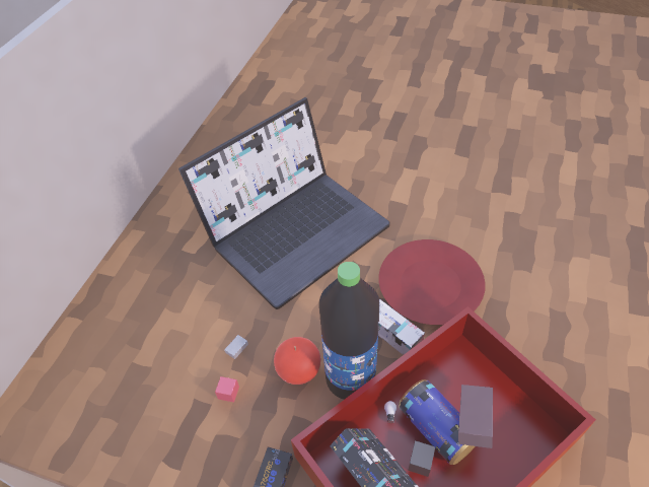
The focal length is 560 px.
What's the distance from my viewpoint to the can at pixel [435, 419]?
34in
What's the distance from my viewpoint to the point at [534, 380]?
35in
What's the distance from my viewpoint to the point at [398, 294]?
42in
What's the distance from my viewpoint to the point at [307, 225]?
47in
What's the distance from my viewpoint to the point at [83, 366]?
40in
What's the distance from my viewpoint to the block at pixel [476, 416]?
33in
camera to the laptop at pixel [278, 206] distance pls
49in
What's the distance to the plate at pixel [431, 281] from the camera position?
43in
